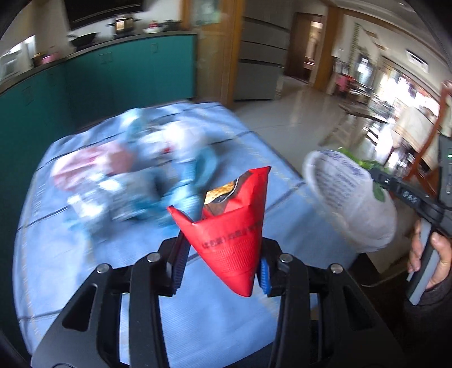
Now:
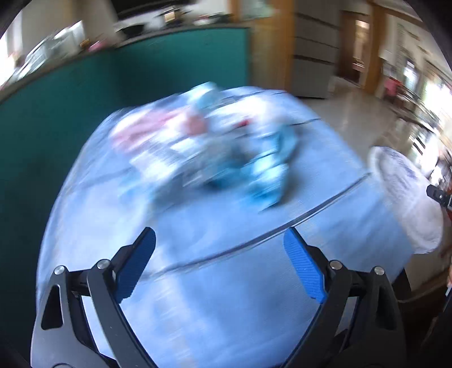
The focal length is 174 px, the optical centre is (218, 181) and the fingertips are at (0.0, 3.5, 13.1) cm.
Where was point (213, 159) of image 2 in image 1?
[133, 196]
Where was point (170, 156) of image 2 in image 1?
[97, 197]
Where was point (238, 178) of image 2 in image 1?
[158, 210]
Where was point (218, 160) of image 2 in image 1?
[137, 196]
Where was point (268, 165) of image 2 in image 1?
[183, 195]
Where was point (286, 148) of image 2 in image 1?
[206, 173]
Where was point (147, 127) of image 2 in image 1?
[79, 166]
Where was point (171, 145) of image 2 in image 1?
[98, 185]
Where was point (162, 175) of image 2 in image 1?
[92, 215]
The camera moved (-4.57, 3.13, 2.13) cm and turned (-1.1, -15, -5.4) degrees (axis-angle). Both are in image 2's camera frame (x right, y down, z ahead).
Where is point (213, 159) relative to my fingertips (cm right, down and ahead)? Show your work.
Match in image 1: (133, 196)
Lens distortion: too large to triangulate
Estimated depth ≈ 19.3 cm
Right of the camera = (x - centre x) · depth / focal length = (213 - 218) · 19.3 / 174 = -0.6 cm
Down from the camera = (y - centre y) · depth / focal length = (159 - 181) · 19.3 / 174 = -2.4 cm
From the fingertips = (right, down, depth) - fingertips = (-0.6, -2.4, 19.3) - (0.0, 3.5, 13.1) = (-0.6, -5.9, 6.2) cm
If I closed now, would that point be between the fingertips? no
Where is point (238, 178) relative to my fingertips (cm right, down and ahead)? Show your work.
Match in image 1: (158, 210)
Lens distortion: too large to triangulate
Estimated depth ≈ 20.0 cm
Right of the camera = (x - centre x) · depth / focal length = (238 - 218) · 20.0 / 174 = 2.3 cm
Down from the camera = (y - centre y) · depth / focal length = (178 - 181) · 20.0 / 174 = -0.3 cm
From the fingertips = (right, down, depth) - fingertips = (2.3, -0.3, 20.0) - (0.0, 3.5, 13.1) = (2.3, -3.8, 6.9) cm
If I closed now, would that point be between the fingertips? no
